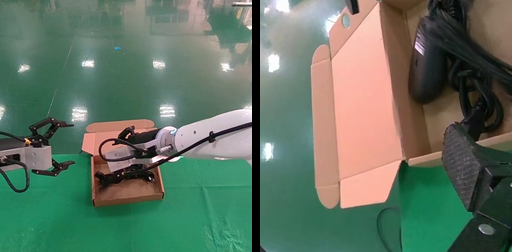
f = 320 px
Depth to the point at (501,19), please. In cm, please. ~38.2cm
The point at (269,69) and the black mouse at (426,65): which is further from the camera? the point at (269,69)
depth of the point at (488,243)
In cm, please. ~9.1cm
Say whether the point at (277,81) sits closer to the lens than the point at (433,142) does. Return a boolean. false
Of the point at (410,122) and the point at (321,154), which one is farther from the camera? the point at (321,154)
